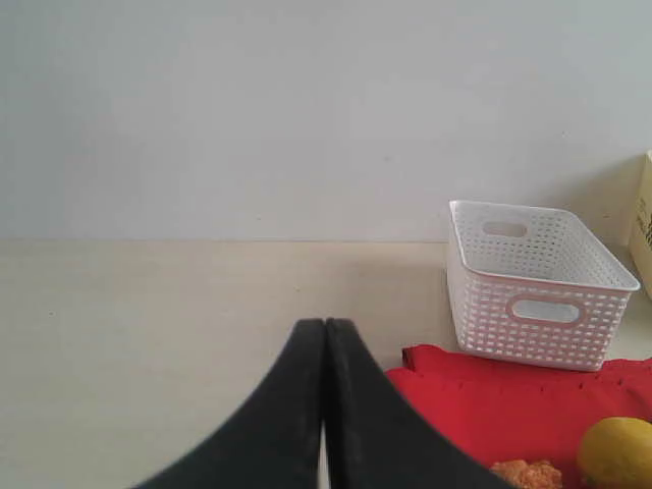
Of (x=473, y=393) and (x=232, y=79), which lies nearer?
(x=473, y=393)

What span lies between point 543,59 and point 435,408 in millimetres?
452

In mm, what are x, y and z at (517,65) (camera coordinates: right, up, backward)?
(241, 195, -631)

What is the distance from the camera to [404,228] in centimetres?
73.3

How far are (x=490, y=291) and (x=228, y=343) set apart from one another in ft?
0.862

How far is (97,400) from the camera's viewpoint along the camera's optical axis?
441 millimetres

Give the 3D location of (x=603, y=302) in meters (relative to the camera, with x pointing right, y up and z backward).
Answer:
(0.230, -0.066, -0.416)

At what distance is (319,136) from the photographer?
2.196 ft

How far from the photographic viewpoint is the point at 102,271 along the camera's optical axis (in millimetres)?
652

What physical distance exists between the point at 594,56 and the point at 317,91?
1.133 ft

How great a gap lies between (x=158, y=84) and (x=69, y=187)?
201mm

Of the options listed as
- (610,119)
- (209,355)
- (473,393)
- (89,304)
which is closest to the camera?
(473,393)

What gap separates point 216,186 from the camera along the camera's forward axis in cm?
70.1

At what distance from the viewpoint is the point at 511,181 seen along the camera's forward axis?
70.2 cm

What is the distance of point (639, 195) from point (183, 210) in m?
0.643

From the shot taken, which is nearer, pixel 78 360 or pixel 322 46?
pixel 78 360

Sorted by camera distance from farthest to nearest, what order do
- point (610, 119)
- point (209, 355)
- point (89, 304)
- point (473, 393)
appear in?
point (610, 119) → point (89, 304) → point (209, 355) → point (473, 393)

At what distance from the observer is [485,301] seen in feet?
1.454

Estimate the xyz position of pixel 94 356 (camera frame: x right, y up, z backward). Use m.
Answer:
(-0.226, -0.132, -0.498)

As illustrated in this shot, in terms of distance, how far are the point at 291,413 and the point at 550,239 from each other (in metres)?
0.575

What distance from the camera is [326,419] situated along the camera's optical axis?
0.100 metres

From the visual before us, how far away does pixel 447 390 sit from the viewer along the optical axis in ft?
1.424

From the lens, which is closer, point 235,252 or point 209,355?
point 209,355
